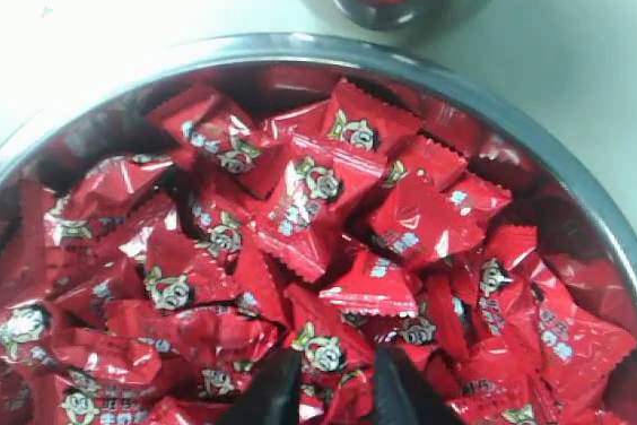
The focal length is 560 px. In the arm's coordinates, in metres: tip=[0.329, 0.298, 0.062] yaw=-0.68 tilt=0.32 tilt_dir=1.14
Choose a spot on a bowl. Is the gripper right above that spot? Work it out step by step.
Bowl: at (272, 72)
Where the gripper would land: (346, 345)
Error right in the image ≈ -0.024 m
Error up in the image ≈ 0.078 m
Image right, in the arm's axes = (cos(yaw), sin(yaw)) = (cos(-0.68), sin(-0.68)) = (0.778, -0.629)
Image up, in the arm's axes = (-sin(yaw), cos(yaw)) = (0.629, 0.778)
Move = error right · image right + error up · image up = -0.024 · (0.778, -0.629) + 0.078 · (0.629, 0.778) = (0.030, 0.076) m
Target = tip + move = (0.329, 0.298) + (0.030, 0.076) = (0.359, 0.374) m
Length of the move = √(0.030² + 0.076²) = 0.082 m
Lined up (within 0.02 m)? 0.082 ≥ 0.02, so no
